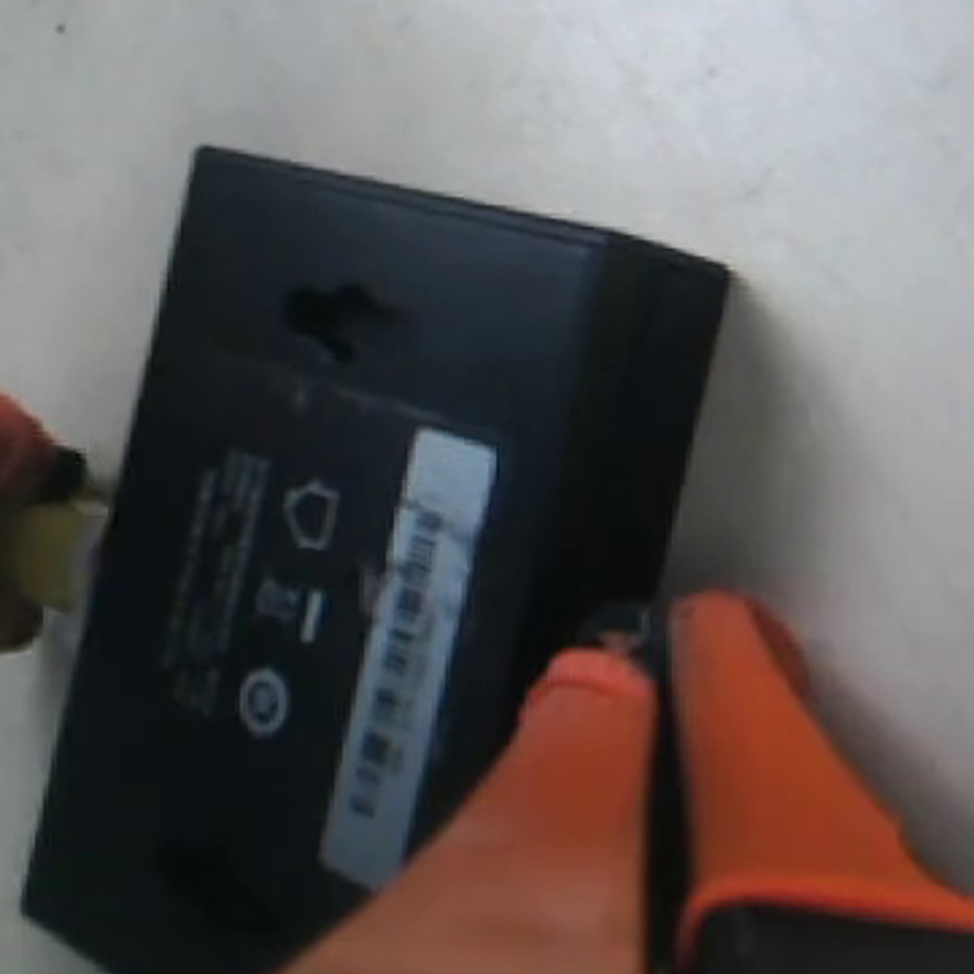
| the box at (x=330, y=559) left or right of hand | Left |
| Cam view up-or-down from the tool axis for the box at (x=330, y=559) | Up |
